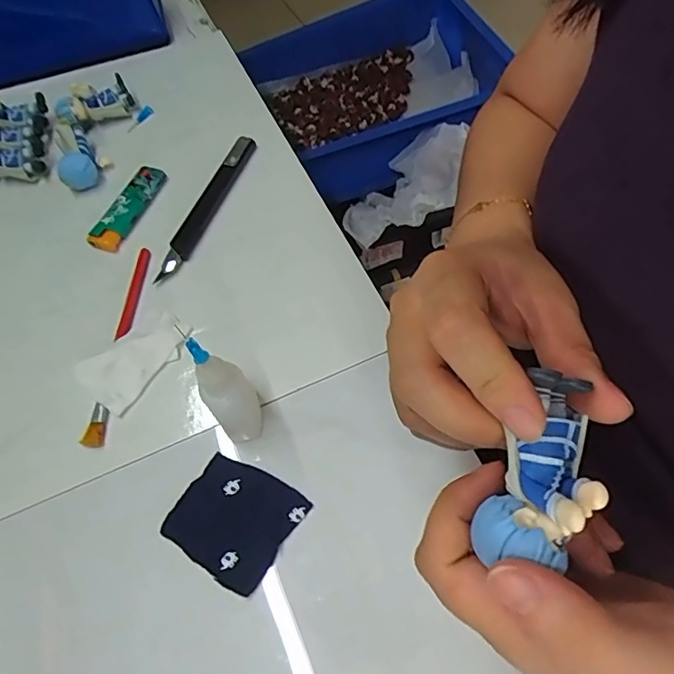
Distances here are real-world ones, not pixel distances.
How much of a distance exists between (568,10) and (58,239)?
1.159 ft

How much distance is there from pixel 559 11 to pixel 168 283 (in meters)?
0.271

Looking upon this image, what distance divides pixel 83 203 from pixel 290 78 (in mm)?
854

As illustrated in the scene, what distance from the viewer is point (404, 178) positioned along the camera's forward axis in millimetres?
917

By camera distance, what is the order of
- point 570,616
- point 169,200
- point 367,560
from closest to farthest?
point 570,616 < point 367,560 < point 169,200

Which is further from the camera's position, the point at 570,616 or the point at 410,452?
the point at 410,452

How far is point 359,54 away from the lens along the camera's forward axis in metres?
1.144

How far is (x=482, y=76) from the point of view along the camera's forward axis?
3.371ft

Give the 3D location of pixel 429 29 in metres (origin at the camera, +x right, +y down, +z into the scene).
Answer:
(0.198, -0.662, 1.116)

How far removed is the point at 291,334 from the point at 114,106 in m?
0.265

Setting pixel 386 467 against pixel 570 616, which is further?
pixel 386 467

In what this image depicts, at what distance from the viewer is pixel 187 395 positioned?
31.6 cm

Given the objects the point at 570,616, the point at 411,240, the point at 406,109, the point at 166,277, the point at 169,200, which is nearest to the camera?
the point at 570,616

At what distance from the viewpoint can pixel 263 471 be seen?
288 mm

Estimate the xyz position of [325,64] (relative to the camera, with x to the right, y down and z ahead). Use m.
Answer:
(-0.024, -0.598, 1.136)

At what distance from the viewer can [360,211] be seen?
92.5 centimetres

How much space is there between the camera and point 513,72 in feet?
1.155

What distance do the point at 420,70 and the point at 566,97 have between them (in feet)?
3.033

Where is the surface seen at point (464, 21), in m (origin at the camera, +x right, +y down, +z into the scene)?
(0.245, -0.608, 0.998)

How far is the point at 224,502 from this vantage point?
27.9cm

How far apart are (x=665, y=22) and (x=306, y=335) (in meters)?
0.249

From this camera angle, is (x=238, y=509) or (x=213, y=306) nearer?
(x=238, y=509)

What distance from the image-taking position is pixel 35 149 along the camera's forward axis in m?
0.421
